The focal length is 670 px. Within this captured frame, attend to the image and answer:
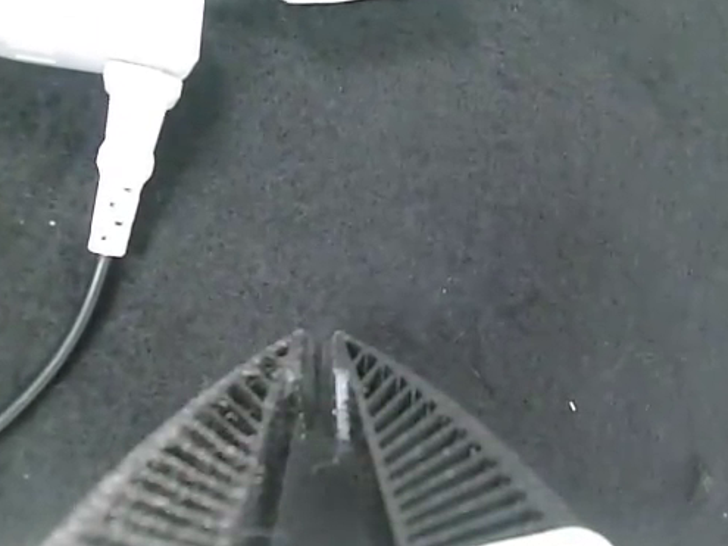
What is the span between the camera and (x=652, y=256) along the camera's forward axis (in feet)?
0.645

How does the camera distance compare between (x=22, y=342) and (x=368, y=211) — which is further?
(x=368, y=211)

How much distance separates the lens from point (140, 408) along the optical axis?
0.467 feet

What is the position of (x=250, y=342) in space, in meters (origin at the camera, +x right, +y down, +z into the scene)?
(-0.026, 0.016, 0.152)

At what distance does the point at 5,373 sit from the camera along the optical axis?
5.27 inches

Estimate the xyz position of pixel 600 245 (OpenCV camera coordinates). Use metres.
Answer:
(0.068, -0.008, 0.190)

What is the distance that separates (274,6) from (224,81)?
23 mm

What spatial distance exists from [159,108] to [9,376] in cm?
6.1

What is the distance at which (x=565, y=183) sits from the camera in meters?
0.188

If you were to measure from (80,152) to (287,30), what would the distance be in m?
0.057

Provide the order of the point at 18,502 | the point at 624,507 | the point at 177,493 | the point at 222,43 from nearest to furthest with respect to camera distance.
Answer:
the point at 177,493 → the point at 18,502 → the point at 222,43 → the point at 624,507

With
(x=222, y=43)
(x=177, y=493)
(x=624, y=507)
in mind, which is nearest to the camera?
(x=177, y=493)

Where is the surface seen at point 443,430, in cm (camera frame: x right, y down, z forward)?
(1.2, 2.4, 10.2)

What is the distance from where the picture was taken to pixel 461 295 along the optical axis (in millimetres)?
173

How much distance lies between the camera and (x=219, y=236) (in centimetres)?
15.2

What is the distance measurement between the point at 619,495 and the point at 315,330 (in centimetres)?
9.8

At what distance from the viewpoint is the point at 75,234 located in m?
0.141

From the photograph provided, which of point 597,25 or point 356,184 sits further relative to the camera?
point 597,25

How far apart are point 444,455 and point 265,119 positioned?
9.4 centimetres

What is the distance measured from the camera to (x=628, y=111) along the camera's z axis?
0.199 m

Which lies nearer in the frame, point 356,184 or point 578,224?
point 356,184

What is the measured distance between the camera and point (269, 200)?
0.514ft

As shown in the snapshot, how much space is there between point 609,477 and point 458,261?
0.074m
